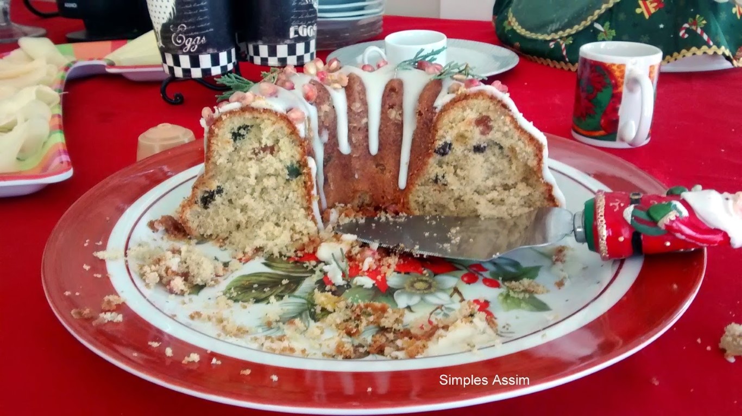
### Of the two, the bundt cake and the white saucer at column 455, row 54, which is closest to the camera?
the bundt cake

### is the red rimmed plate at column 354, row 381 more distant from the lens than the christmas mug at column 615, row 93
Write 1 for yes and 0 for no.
0

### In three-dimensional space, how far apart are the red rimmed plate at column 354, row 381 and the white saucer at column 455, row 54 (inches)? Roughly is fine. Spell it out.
twenty inches

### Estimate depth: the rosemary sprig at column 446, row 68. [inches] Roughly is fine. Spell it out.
twenty-two inches

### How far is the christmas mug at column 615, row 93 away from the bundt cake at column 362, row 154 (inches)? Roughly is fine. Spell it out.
eight inches

